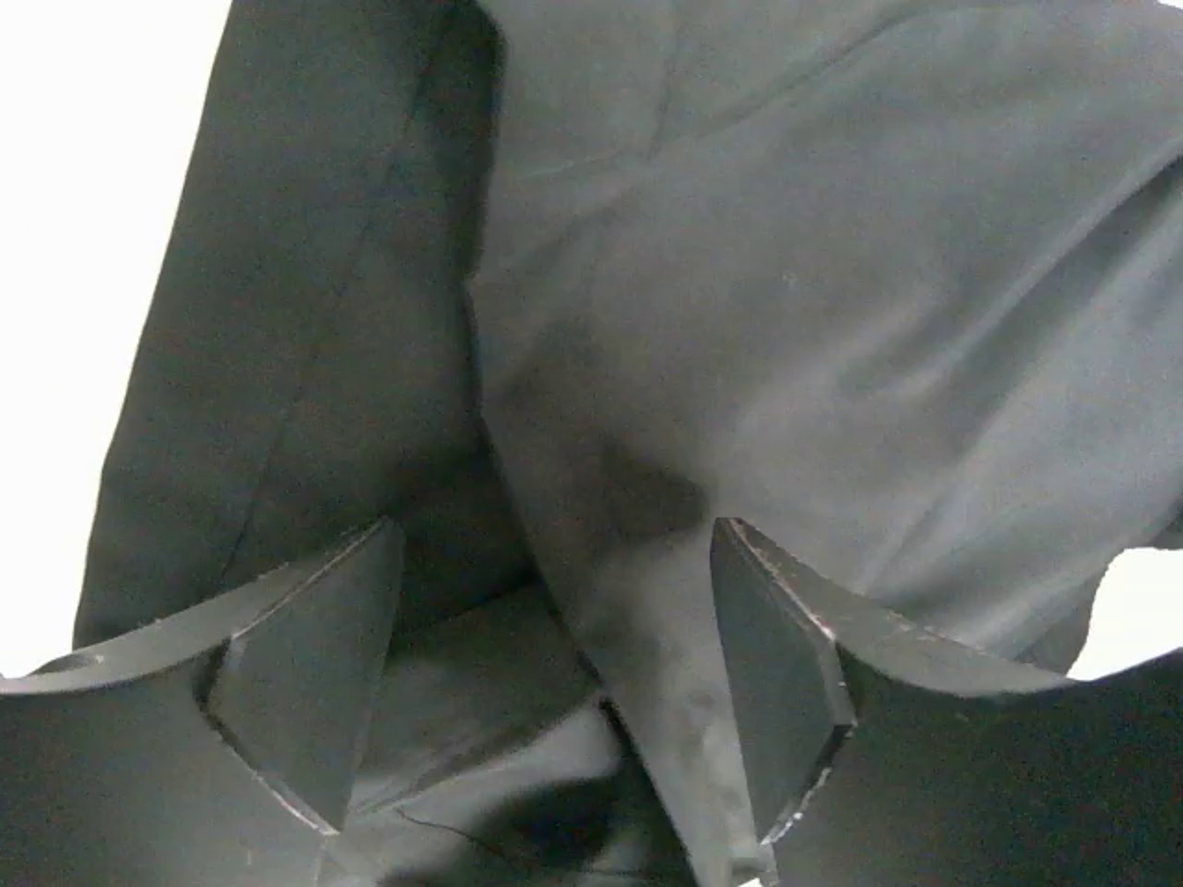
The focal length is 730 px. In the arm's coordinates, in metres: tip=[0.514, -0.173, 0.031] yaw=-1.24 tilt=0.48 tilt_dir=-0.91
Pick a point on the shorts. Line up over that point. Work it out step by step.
Shorts: pixel (832, 278)
Going straight down, the gripper lands at: (550, 530)
Error right in the picture ≈ 0.067 m
Error up in the picture ≈ 0.039 m
Picture right, in the arm's axes = (cos(yaw), sin(yaw)) = (cos(-1.24), sin(-1.24)) = (0.325, -0.946)
Picture up, in the arm's axes = (-sin(yaw), cos(yaw)) = (0.946, 0.325)
Move = error right × picture right + error up × picture up = 0.067 × (0.325, -0.946) + 0.039 × (0.946, 0.325) = (0.059, -0.051) m
Goal = tip + move = (0.514, -0.173) + (0.059, -0.051) = (0.573, -0.224) m
Length of the move = √(0.059² + (-0.051)²) = 0.078 m
Lined up already (within 0.02 m)? 0.078 ≥ 0.02, so no
